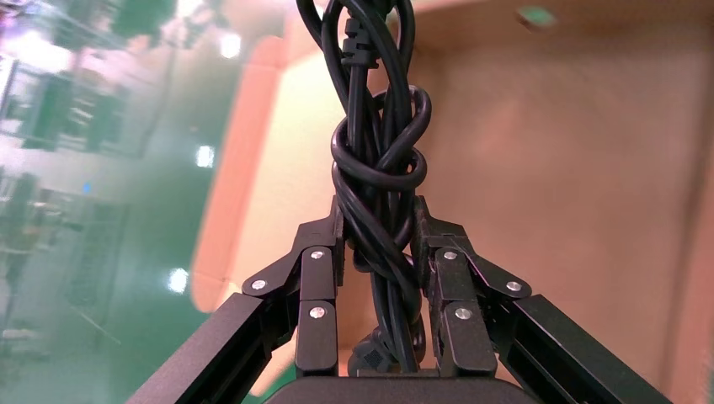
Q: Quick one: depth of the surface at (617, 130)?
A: 199 millimeters from the camera.
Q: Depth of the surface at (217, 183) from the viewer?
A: I'd say 393 millimeters.
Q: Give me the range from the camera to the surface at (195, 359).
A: I'd estimate 84 millimeters.
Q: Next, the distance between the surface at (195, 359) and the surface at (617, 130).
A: 227 millimeters or so.
